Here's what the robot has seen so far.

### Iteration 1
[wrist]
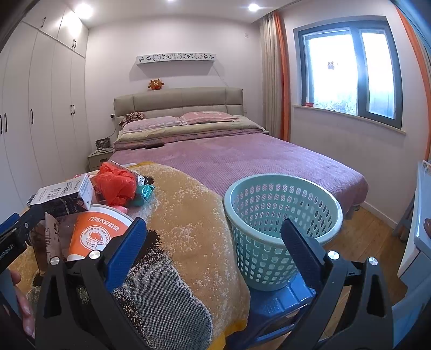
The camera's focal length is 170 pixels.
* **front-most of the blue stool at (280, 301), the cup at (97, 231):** the cup

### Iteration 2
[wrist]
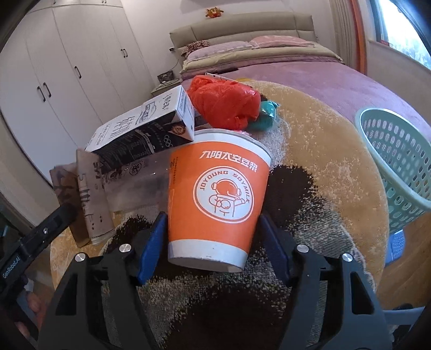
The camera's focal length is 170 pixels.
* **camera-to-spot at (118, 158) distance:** 0.16 m

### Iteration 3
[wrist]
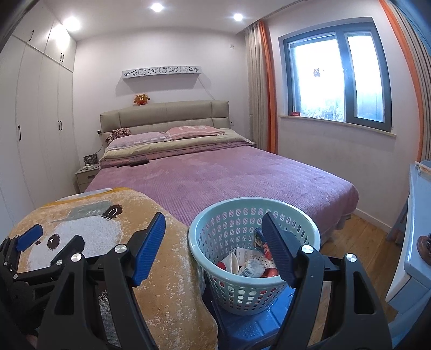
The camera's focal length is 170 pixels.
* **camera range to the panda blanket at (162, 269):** 0.20 m
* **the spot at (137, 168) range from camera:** 1.33 m
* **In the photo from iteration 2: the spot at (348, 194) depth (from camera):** 0.12 m
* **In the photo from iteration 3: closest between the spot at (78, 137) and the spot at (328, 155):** the spot at (328, 155)

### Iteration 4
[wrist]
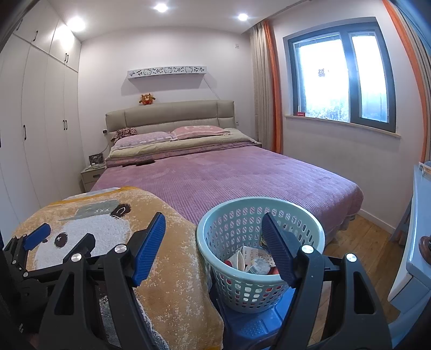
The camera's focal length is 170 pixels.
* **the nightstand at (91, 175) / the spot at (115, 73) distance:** 1.49 m
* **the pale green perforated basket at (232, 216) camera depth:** 0.43 m
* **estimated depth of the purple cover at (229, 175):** 1.08 m
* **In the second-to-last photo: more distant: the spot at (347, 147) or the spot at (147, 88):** the spot at (147, 88)
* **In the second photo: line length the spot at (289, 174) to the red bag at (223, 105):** 0.10 m
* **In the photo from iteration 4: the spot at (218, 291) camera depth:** 0.33 m
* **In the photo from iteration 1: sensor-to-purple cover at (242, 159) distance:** 1.08 m
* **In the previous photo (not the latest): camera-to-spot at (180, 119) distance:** 2.16 m
